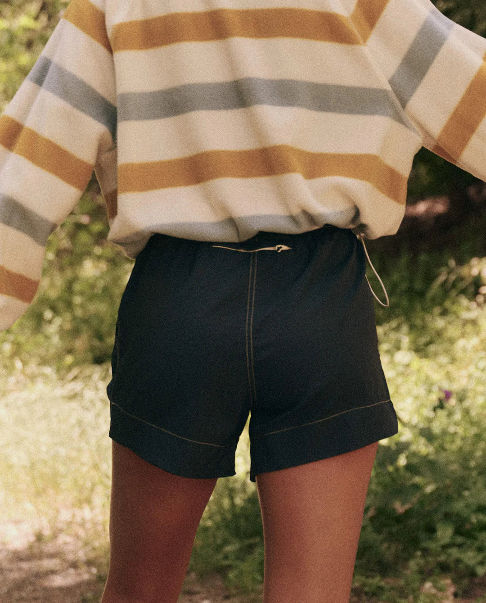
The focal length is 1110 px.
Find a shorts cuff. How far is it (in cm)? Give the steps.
Location: (322, 438)
Edges: (252, 459), (395, 416)
Size in pixels = √((395 − 252)² + (459 − 416)²) = 149 px
True size ≈ 19.9 cm
Depth = focal length × true size ÷ size in pixels = 1110 × 19.9 ÷ 149 = 148.2 cm
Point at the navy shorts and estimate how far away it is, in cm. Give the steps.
Location: (249, 352)
Edges: (114, 374), (376, 333)
Size in pixels = √((376 − 114)² + (374 − 333)²) = 265 px
True size ≈ 36.0 cm
Depth = focal length × true size ÷ size in pixels = 1110 × 36.0 ÷ 265 = 150.8 cm
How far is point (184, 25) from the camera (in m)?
1.540
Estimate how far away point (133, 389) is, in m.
1.564
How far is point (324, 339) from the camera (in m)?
1.477
